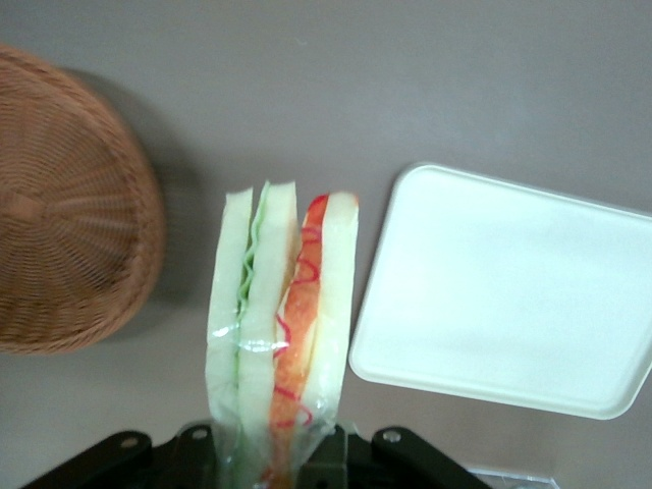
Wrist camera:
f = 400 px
Of the basket at x=72, y=256 and the sandwich at x=283, y=336, the one sitting further away is the basket.
Measured from the camera, the closer of the tray at x=508, y=295 and the point at x=286, y=250 is the point at x=286, y=250.
Between the point at x=172, y=309 and the point at x=556, y=59, the one closer to the camera is the point at x=556, y=59.
The straight-line distance between the point at x=172, y=309 and the tray at x=508, y=295 is 39.4 cm.
The range from the camera to the point at x=546, y=345 is 48.5 cm.
The distance from the sandwich at x=283, y=336 to the basket at x=72, y=256 is 41.1 cm.
